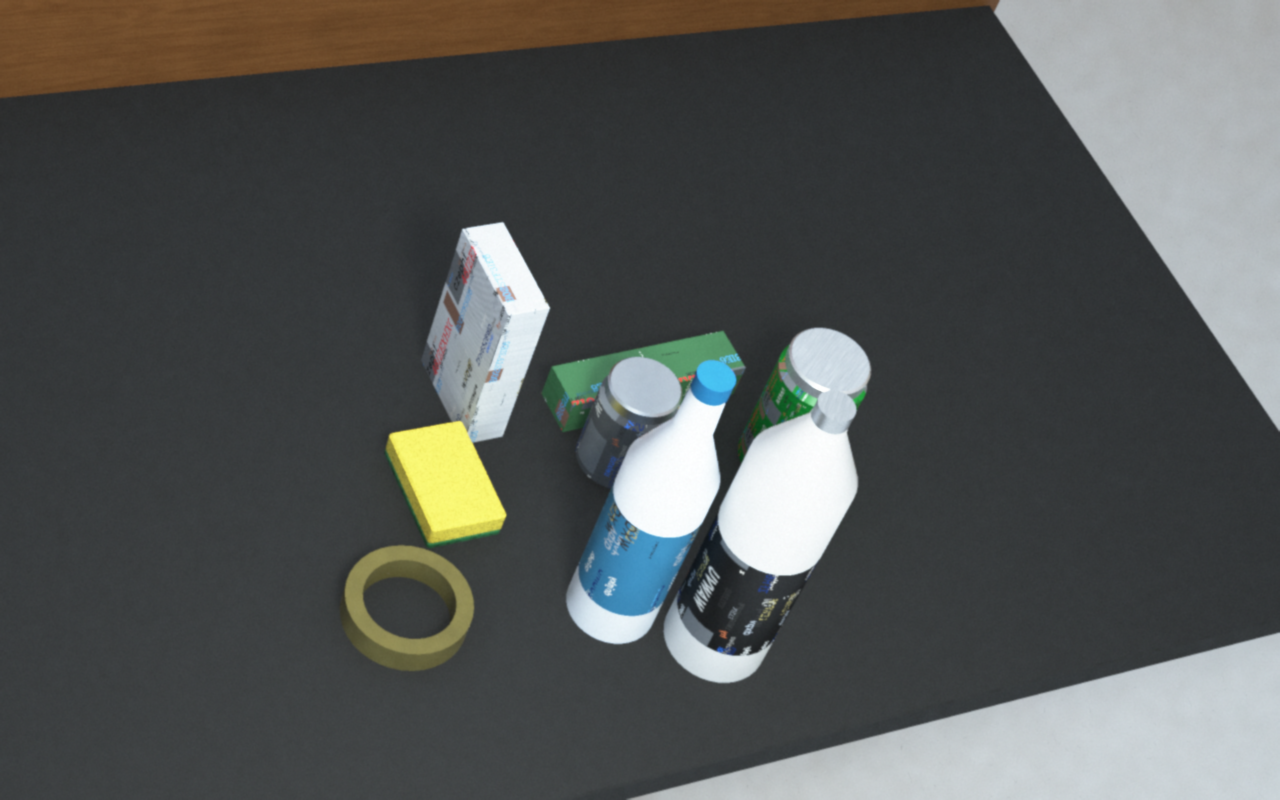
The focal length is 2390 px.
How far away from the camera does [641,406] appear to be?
1.987m

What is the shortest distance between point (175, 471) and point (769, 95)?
0.807m

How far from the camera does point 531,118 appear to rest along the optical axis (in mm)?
2330

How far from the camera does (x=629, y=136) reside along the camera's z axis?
7.718 ft

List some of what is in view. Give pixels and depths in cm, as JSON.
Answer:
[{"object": "bottle", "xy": [764, 542], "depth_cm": 182.3}]

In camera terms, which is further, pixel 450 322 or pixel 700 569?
pixel 450 322

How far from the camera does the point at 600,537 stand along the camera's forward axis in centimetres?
189.1

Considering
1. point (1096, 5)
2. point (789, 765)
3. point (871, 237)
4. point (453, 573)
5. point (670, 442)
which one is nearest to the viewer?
point (670, 442)

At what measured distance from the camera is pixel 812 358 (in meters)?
2.024

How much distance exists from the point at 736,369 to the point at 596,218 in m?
0.232

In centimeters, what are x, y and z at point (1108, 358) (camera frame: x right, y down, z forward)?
(45.9, -4.1, 233.8)

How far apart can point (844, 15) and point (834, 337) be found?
62.7cm

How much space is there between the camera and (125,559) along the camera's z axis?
74.05 inches

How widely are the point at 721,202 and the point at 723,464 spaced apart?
0.329m

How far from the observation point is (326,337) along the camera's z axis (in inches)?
81.97

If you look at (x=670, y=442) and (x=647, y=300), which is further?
(x=647, y=300)

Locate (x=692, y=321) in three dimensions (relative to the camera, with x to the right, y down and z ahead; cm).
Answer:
(4.9, -7.3, 221.5)

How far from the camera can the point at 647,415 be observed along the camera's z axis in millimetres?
1984
